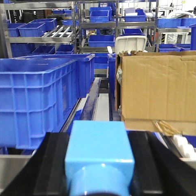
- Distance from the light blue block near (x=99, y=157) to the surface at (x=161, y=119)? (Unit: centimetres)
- 44 cm
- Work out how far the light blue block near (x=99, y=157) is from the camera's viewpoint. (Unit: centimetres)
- 9 cm
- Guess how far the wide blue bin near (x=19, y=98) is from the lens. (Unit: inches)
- 16 in
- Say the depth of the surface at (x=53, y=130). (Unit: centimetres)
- 46 cm
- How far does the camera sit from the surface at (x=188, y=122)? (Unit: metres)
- 0.49 m
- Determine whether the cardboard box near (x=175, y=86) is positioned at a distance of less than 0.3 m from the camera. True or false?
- False
